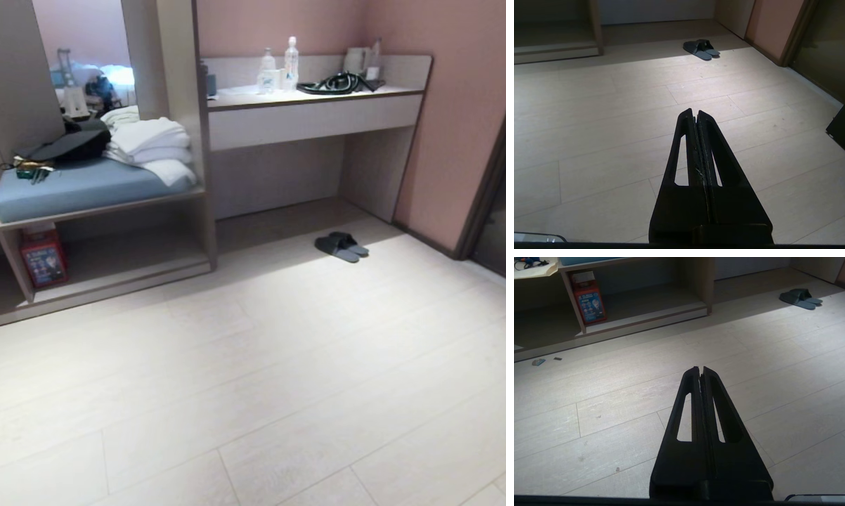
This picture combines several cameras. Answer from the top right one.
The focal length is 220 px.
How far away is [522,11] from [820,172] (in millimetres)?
2095

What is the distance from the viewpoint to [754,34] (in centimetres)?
180.7

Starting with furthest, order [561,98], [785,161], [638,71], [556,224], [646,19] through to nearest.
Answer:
1. [646,19]
2. [638,71]
3. [561,98]
4. [785,161]
5. [556,224]

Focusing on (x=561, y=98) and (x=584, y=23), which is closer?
(x=561, y=98)

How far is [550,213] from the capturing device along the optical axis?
72.8 centimetres

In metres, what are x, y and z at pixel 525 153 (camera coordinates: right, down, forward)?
(-0.619, 0.115, 0.889)

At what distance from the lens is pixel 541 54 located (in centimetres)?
136.1

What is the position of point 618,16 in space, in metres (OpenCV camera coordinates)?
(-0.521, -0.914, 1.882)

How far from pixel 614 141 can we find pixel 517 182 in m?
0.374

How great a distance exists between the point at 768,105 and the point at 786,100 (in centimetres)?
14.3

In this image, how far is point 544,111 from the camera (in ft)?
3.523

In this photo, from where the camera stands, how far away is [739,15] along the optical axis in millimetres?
1897

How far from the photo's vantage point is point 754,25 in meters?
1.793

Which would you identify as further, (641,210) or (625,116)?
(625,116)

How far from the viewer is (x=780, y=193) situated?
860mm

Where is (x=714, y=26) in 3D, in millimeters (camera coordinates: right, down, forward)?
(326, -915, 2086)

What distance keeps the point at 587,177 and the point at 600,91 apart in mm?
554

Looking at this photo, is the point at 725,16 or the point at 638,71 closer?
the point at 638,71

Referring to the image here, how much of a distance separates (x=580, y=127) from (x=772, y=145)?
0.891m

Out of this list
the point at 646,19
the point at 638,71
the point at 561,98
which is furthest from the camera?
the point at 646,19

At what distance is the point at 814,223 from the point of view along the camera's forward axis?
786 mm

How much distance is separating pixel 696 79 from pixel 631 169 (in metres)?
0.763

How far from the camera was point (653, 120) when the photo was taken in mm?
1099
